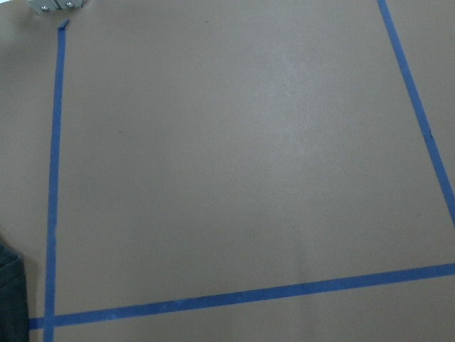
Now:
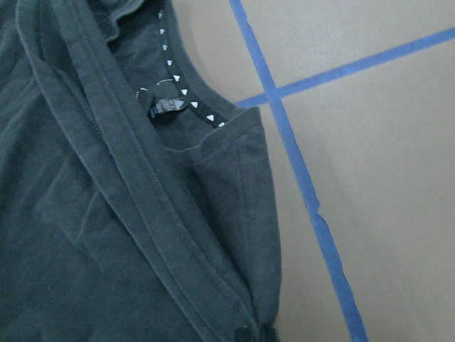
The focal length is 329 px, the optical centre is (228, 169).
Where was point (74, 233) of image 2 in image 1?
out of view
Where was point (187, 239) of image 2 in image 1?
out of view
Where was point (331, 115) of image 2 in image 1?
out of view
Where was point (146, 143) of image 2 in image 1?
out of view
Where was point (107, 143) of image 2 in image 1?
out of view
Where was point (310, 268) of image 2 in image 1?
out of view
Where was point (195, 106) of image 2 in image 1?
out of view
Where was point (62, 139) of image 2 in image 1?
out of view
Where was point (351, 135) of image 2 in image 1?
out of view
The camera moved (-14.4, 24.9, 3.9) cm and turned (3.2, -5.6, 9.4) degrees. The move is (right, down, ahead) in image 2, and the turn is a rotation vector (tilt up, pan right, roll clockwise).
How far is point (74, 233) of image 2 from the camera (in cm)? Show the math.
Same point in image 1: out of view, so can't triangulate
Estimated depth: about 24.2 cm
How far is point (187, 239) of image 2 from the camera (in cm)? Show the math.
Same point in image 1: out of view, so can't triangulate
Estimated depth: about 20.3 cm
